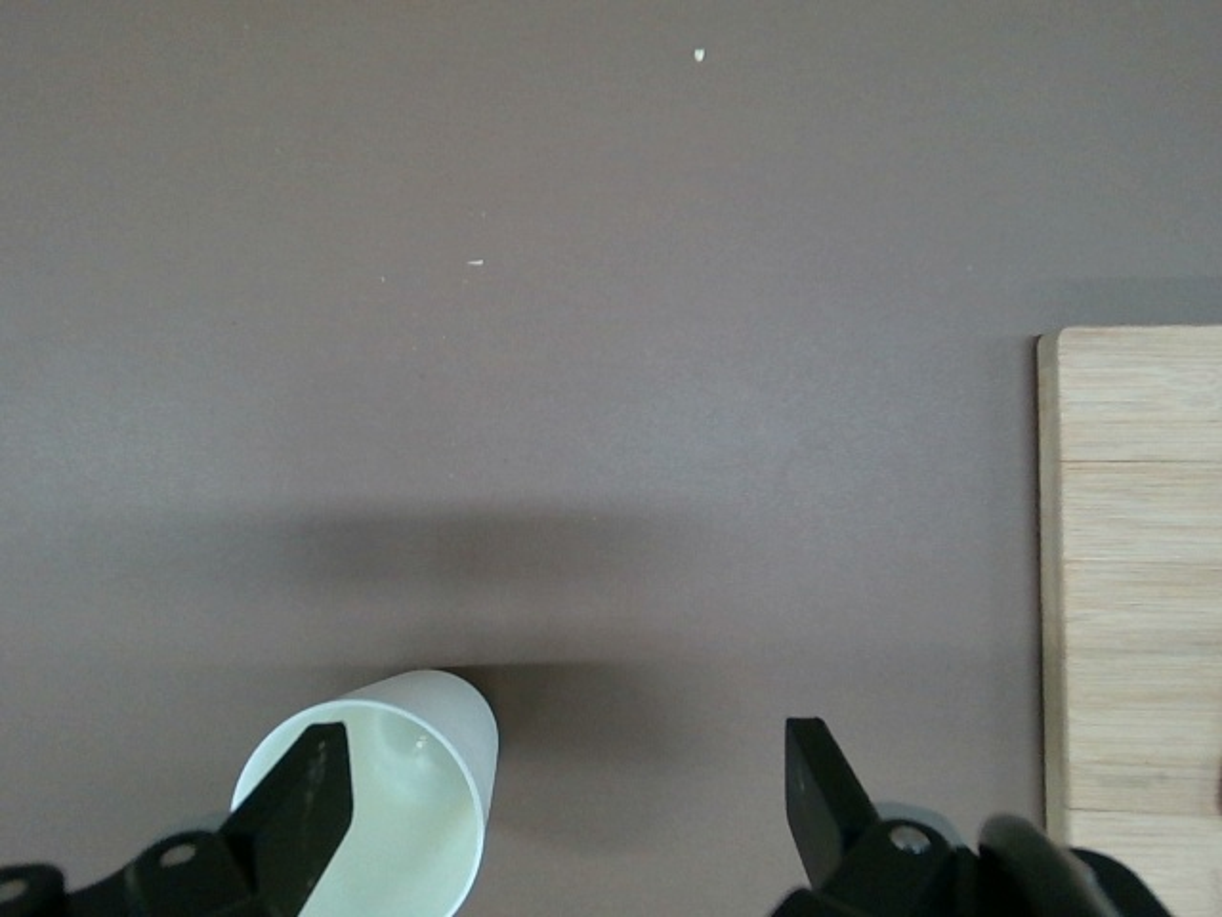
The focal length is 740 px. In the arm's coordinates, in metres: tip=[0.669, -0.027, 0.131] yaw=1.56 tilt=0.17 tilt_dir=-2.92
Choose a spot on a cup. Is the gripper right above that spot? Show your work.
Cup: at (388, 854)
Spot straight below the gripper: (598, 628)
Error right in the picture ≈ -0.073 m
Error up in the picture ≈ -0.074 m
Picture right, in the arm's axes = (cos(yaw), sin(yaw)) = (cos(1.56), sin(1.56)) = (0.011, 1.000)
Picture up, in the arm's axes = (-sin(yaw), cos(yaw)) = (-1.000, 0.011)
Move = error right * picture right + error up * picture up = -0.073 * (0.011, 1.000) + (-0.074) * (-1.000, 0.011) = (0.073, -0.074) m
New position = tip + move = (0.669, -0.027) + (0.073, -0.074) = (0.742, -0.101) m
Distance to move = sqrt(0.073^2 + (-0.074)^2) = 0.104 m
Lined up (within 0.02 m)? 0.104 >= 0.02, so no
